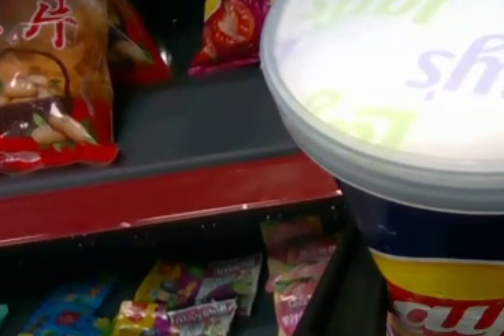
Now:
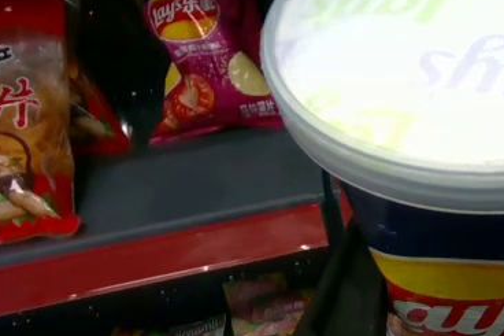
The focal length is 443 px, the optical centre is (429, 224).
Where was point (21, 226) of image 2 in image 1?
[61, 152]
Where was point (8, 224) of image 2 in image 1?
[49, 148]
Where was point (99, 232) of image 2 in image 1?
[136, 162]
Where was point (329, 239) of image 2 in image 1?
hidden
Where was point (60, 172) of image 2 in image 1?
[99, 97]
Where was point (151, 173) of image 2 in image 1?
[189, 104]
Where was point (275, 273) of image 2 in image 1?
[312, 216]
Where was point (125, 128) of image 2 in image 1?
[164, 55]
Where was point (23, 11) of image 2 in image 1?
out of view
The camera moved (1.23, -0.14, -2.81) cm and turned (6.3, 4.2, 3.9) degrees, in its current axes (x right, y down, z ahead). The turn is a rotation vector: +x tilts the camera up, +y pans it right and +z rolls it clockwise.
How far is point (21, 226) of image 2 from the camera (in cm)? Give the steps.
In image 1: (61, 152)
Lens distortion: too large to triangulate
Estimated depth ≈ 37.9 cm
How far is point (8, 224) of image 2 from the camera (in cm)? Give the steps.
In image 1: (49, 148)
Lens distortion: too large to triangulate
Estimated depth ≈ 37.9 cm
